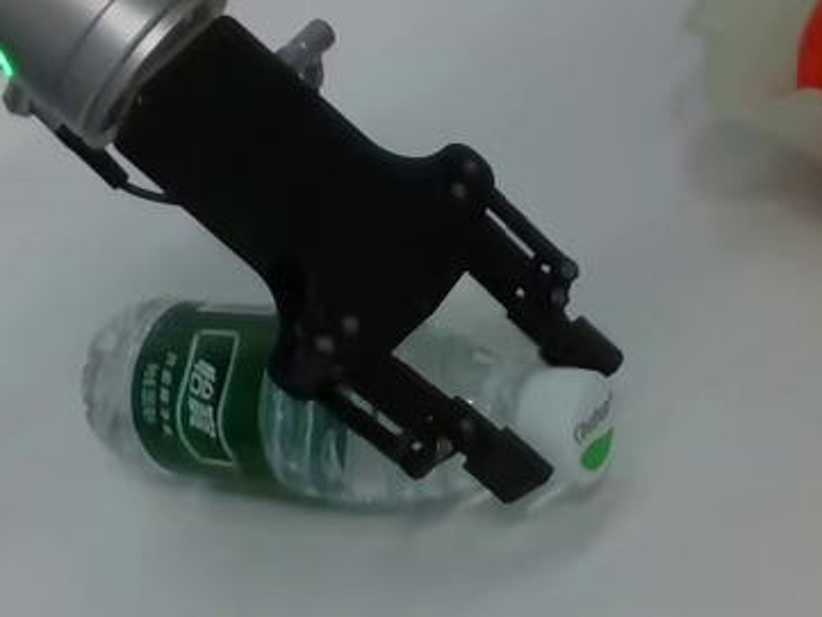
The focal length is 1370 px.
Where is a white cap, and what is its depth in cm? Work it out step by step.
Location: (565, 404)
Endpoints: (564, 369), (564, 488)
Size in pixels = 488 - 369 = 119 px
Actual size ≈ 3.3 cm
Distance = focal length · actual size / size in pixels = 1370 · 3.3 / 119 = 38.0 cm
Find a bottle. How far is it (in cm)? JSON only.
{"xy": [181, 397], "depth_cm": 41.4}
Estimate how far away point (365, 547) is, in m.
0.420
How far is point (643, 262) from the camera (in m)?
0.486
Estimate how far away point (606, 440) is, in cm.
38.9
